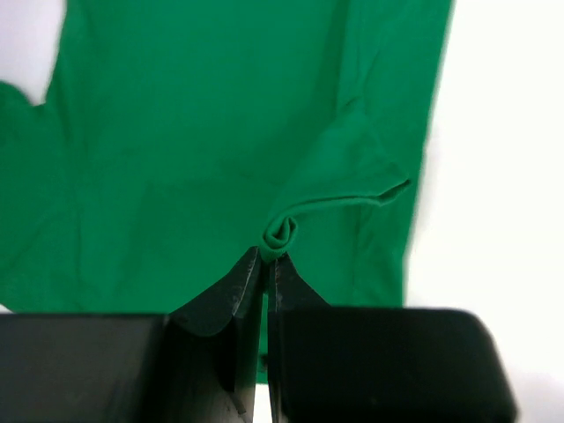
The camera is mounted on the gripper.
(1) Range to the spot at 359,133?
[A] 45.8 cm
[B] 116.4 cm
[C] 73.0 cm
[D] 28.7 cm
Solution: D
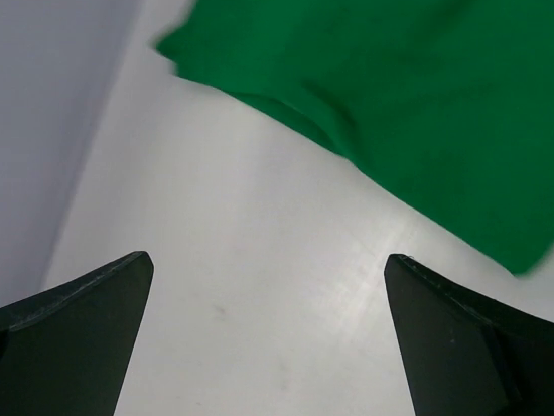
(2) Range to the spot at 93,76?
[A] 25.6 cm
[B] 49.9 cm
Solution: B
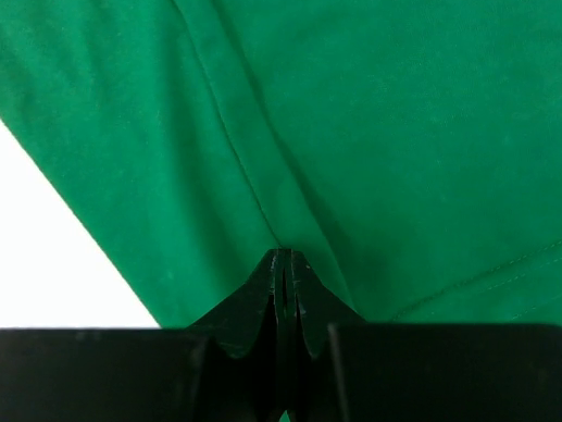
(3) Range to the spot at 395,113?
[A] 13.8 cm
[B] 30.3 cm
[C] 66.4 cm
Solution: A
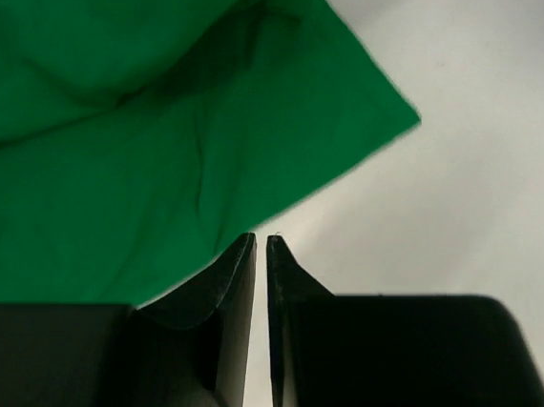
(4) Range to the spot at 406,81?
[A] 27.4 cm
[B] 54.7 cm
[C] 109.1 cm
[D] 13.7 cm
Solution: A
